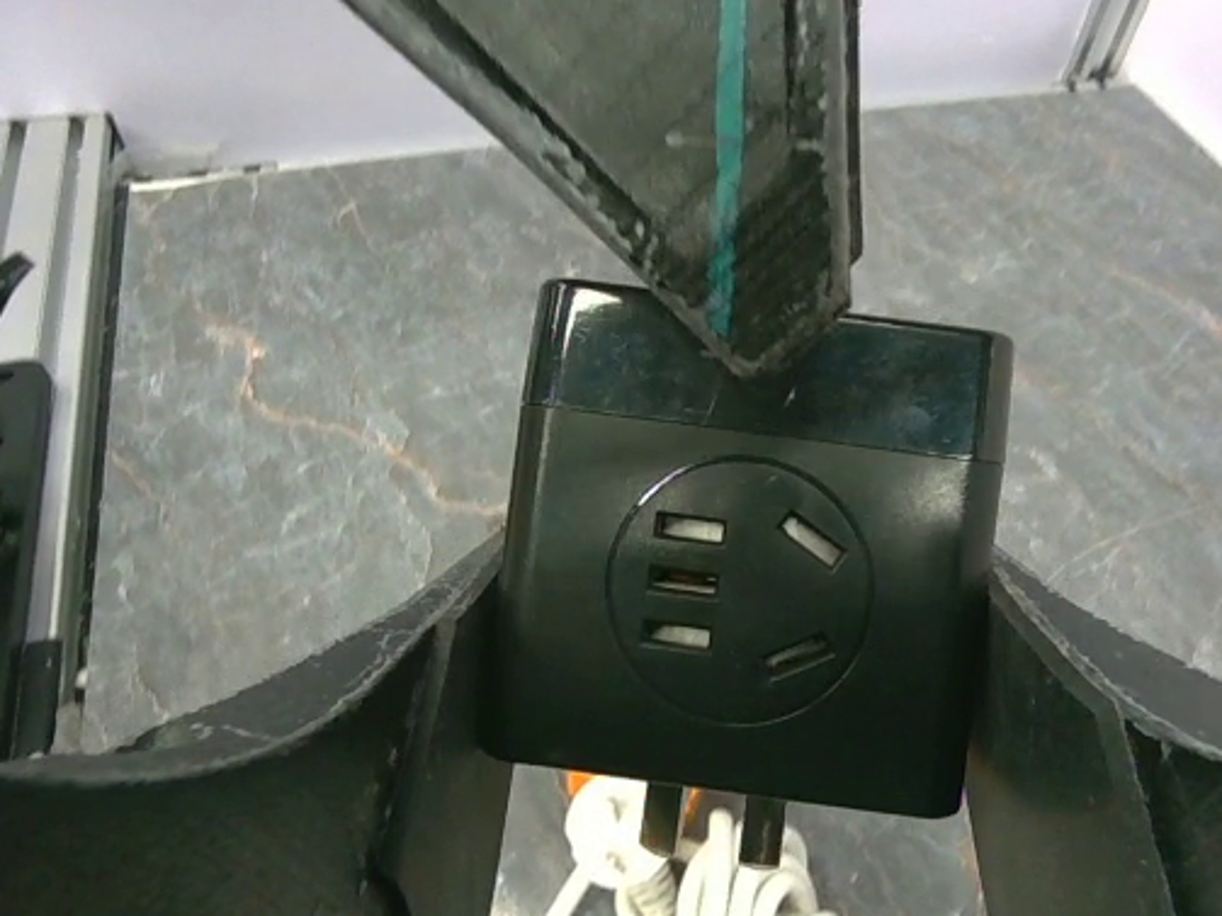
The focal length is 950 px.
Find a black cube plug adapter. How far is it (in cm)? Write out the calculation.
Location: (742, 608)
Opposite edges: (507, 517), (985, 578)
Span in pixels = sqrt((985 - 507)^2 + (578 - 517)^2) = 482 px
Physical span ≈ 5.7 cm
Depth = focal length * physical span / span in pixels = 950 * 5.7 / 482 = 11.2 cm
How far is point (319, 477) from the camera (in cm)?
42.2
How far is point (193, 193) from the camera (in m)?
0.534
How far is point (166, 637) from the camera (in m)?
0.366
